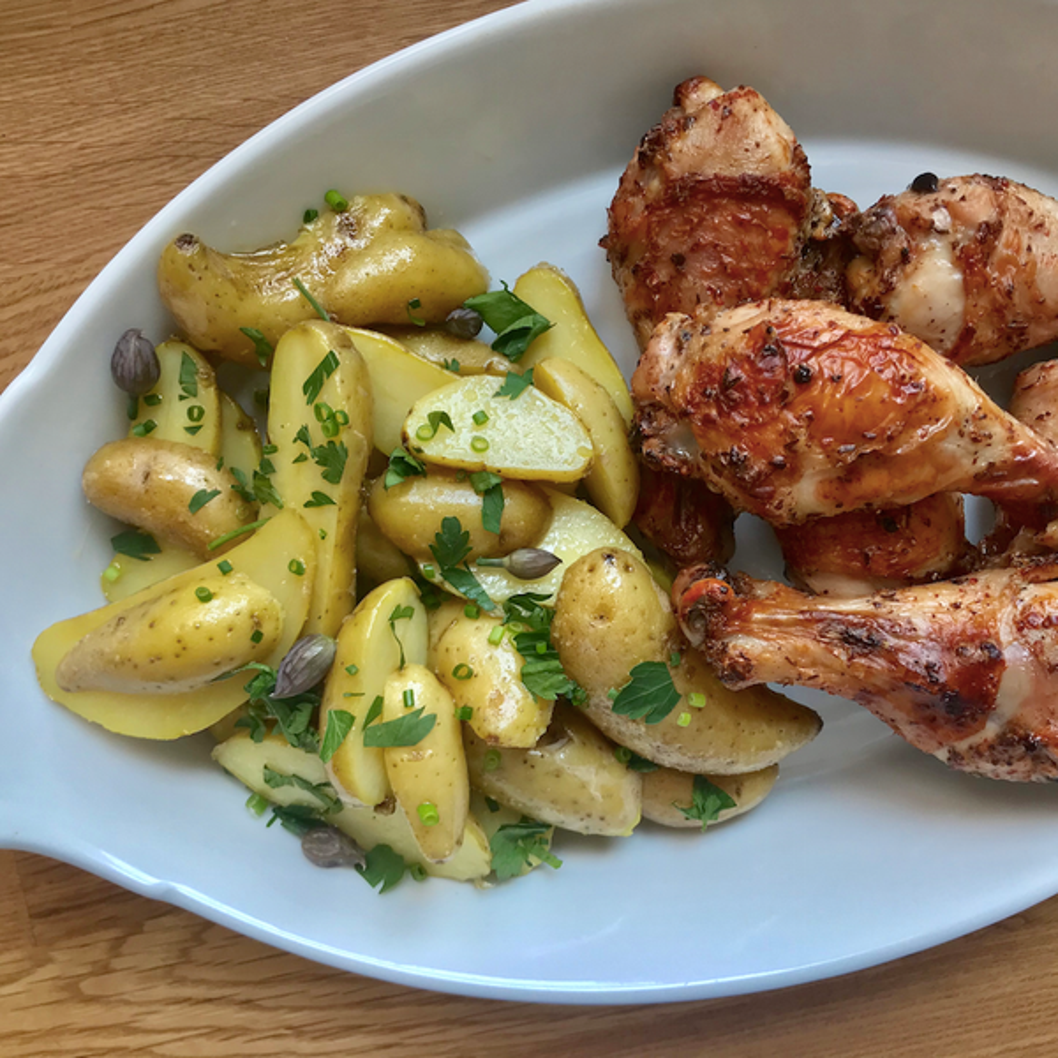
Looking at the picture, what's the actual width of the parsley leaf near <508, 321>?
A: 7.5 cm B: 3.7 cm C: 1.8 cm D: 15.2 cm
C
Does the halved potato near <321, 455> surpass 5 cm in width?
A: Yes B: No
B
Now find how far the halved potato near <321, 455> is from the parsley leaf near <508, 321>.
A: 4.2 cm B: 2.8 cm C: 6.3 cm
C
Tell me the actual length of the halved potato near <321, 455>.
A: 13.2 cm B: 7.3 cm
B
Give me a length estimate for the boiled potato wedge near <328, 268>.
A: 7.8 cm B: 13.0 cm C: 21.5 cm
A
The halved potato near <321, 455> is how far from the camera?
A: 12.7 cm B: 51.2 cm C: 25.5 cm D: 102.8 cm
C
